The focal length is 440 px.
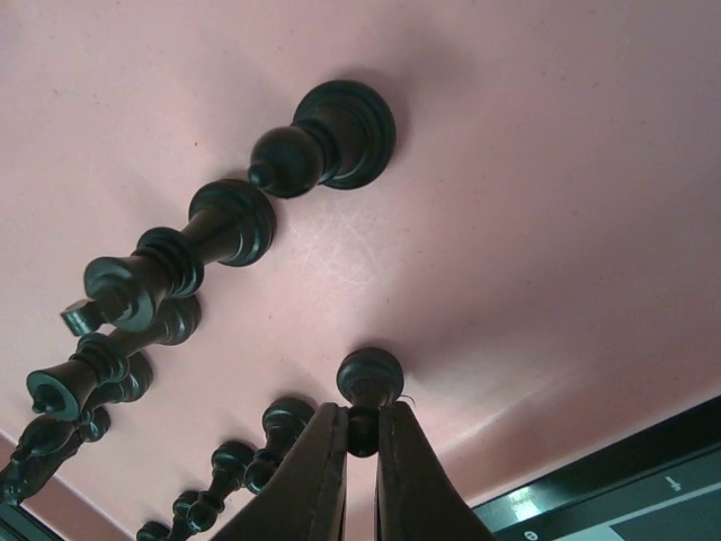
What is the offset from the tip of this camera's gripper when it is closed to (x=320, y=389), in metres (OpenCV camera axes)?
(-0.012, -0.003, 0.020)

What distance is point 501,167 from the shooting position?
0.261 feet

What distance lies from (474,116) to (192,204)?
0.201ft

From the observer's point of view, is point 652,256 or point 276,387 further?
point 276,387

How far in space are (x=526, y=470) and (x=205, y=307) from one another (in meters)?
0.086

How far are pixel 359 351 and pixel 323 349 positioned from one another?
0.42 inches

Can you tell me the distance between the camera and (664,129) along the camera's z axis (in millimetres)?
70

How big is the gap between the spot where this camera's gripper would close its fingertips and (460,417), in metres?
0.025

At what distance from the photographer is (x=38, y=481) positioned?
0.440 feet

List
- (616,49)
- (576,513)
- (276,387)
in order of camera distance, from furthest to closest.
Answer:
(276,387), (576,513), (616,49)

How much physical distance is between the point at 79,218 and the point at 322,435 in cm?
8.9

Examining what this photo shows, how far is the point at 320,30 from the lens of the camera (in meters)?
0.079

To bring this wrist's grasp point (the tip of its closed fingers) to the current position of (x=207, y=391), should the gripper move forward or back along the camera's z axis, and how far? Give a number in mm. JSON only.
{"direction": "forward", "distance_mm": 34}

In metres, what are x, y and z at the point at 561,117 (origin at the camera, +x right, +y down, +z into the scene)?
(0.034, -0.025, 0.073)

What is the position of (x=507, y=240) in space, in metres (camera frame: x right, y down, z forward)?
(0.028, -0.006, 0.085)

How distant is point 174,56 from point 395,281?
0.213 ft

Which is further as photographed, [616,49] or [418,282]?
[418,282]

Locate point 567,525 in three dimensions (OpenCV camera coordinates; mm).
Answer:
(45, 55, 94)

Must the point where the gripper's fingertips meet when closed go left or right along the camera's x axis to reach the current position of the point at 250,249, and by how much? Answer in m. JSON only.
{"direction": "left", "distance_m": 0.025}

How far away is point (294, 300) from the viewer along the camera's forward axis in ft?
0.347

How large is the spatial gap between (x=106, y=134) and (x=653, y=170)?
11.3cm

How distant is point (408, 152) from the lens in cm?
8.3

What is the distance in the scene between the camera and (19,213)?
0.397 feet

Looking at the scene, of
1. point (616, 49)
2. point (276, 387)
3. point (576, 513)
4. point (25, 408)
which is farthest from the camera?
point (25, 408)

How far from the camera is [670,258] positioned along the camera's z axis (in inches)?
3.04

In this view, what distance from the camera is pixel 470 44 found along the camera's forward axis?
7.3 cm

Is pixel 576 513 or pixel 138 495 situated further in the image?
pixel 138 495
